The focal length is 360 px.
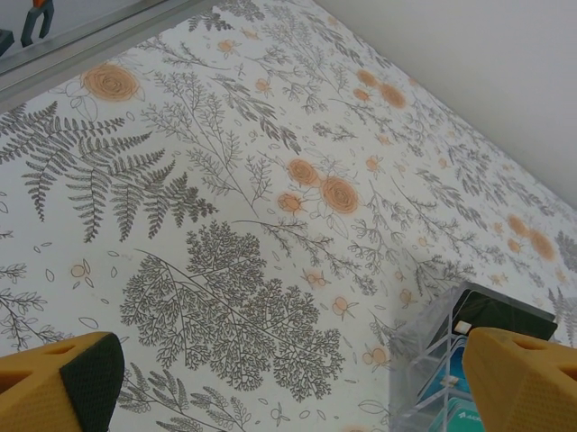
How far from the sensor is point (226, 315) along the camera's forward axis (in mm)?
237

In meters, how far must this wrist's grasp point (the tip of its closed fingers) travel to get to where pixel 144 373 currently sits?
0.147

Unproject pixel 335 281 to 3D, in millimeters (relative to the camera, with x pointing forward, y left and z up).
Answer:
(287, -41, -53)

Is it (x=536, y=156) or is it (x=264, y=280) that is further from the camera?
(x=536, y=156)

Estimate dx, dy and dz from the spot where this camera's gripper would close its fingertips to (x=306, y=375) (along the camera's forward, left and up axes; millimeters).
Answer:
(147, -13, -74)

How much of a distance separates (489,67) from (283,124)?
0.357m

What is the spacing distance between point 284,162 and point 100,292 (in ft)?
0.601

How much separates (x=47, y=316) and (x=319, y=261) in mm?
187

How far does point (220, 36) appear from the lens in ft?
1.214

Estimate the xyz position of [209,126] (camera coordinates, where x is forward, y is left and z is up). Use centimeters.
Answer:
(30.7, 6.5, 7.8)

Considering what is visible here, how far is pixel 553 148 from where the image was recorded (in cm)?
53.8

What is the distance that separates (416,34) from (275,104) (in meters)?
0.304

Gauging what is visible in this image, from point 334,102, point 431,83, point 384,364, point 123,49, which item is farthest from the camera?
point 431,83

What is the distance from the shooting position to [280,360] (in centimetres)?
23.8

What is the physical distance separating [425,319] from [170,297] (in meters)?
0.180

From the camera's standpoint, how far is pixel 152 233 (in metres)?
0.242

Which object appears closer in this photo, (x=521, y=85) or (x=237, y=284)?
(x=237, y=284)

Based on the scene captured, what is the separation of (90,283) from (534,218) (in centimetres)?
51.1

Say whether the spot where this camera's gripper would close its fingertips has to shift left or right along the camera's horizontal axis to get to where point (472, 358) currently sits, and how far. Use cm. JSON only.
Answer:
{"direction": "right", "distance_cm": 4.6}

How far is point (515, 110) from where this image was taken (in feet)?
1.727

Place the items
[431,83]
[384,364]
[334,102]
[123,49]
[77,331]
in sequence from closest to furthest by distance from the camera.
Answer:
[77,331], [384,364], [123,49], [334,102], [431,83]

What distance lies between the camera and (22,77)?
0.270 metres

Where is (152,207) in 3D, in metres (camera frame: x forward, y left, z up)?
(0.251, 0.094, 0.006)

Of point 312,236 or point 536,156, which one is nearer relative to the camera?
point 312,236

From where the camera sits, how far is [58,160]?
0.239m

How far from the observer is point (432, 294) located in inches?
12.73

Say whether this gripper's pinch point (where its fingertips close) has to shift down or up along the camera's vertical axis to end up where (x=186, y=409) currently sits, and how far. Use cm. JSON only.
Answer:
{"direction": "down", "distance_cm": 7.6}
